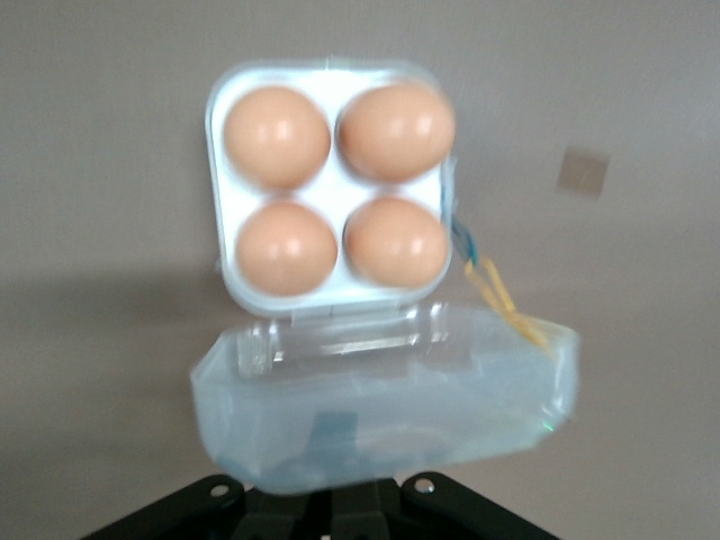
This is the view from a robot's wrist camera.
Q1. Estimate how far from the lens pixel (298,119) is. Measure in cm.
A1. About 16.2 cm from the camera.

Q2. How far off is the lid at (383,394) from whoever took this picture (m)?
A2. Roughly 0.138 m from the viewpoint.

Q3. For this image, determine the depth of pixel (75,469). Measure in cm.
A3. Looks like 21.1 cm.

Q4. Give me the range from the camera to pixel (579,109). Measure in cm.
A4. It's roughly 23.5 cm from the lens.

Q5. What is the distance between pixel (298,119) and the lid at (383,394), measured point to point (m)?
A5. Roughly 0.103 m.

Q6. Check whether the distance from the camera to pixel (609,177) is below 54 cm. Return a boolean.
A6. true

